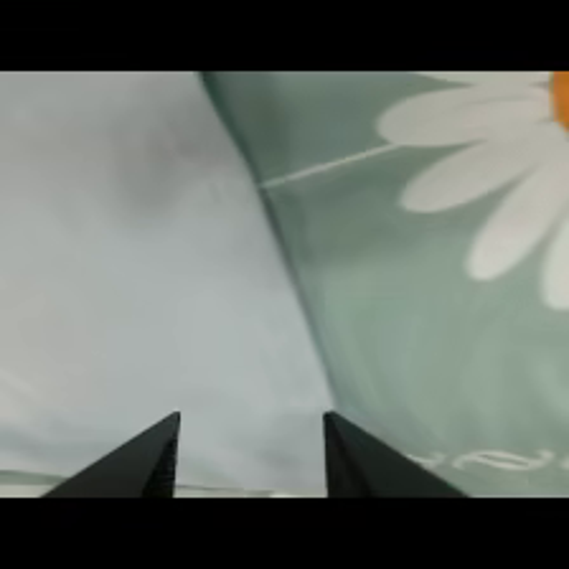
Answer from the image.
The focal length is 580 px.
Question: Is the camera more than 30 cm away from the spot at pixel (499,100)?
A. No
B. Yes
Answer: A

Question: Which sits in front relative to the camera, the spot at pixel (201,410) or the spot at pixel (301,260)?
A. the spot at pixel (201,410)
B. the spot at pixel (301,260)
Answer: B

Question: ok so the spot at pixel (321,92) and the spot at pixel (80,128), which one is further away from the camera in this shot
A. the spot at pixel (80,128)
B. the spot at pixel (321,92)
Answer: A

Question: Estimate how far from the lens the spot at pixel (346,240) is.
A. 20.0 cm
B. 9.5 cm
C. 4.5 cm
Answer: A

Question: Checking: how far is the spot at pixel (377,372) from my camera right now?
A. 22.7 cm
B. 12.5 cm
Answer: A

